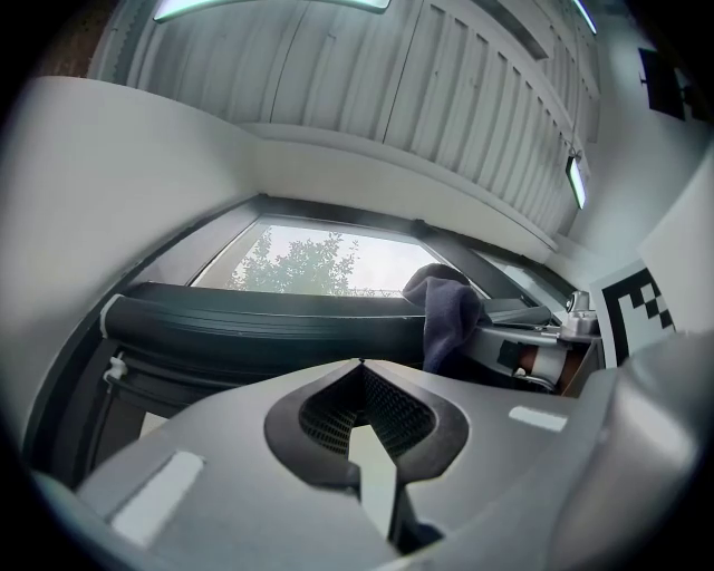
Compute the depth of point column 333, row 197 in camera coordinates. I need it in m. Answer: Approximately 0.861 meters.
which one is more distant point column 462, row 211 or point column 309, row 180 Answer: Point column 462, row 211.
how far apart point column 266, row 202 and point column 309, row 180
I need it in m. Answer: Approximately 0.252 meters.
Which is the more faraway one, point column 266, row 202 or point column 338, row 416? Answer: Point column 266, row 202.
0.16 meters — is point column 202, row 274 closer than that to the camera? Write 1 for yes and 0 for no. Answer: 0
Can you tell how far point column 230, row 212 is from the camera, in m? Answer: Approximately 0.426 meters.
